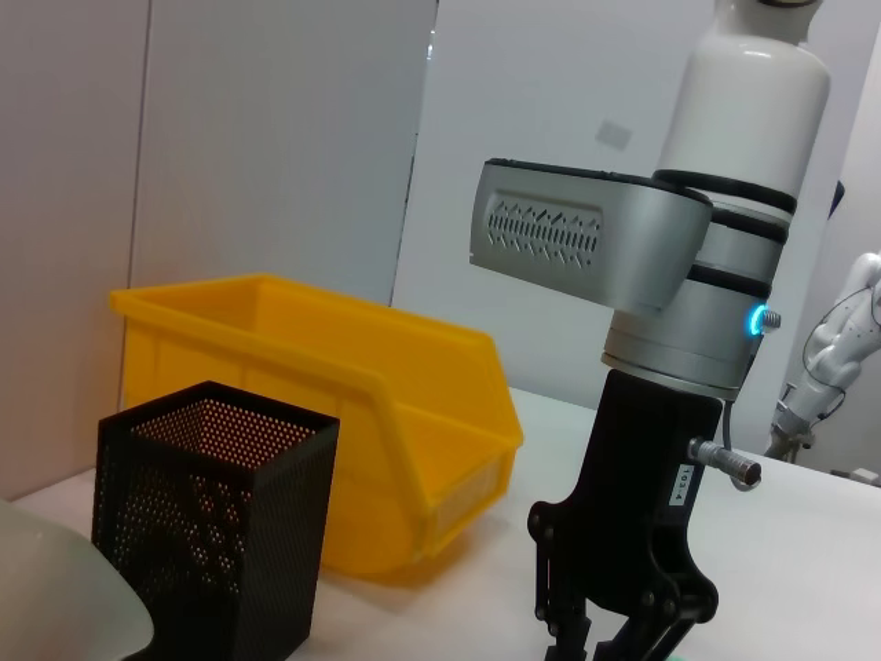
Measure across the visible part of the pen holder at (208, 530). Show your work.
True size ≈ 9.7 cm
Edges: (92, 516), (324, 531)
Size in pixels = sqrt((324 - 92)^2 + (531 - 516)^2) = 232 px
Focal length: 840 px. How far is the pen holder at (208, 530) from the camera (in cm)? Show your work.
Distance = focal length * true size / size in pixels = 840 * 9.7 / 232 = 35.1 cm
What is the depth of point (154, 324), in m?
0.47
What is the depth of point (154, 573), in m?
0.33
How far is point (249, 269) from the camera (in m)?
0.64
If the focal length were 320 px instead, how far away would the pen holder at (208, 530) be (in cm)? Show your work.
Distance = focal length * true size / size in pixels = 320 * 9.7 / 232 = 13.4 cm
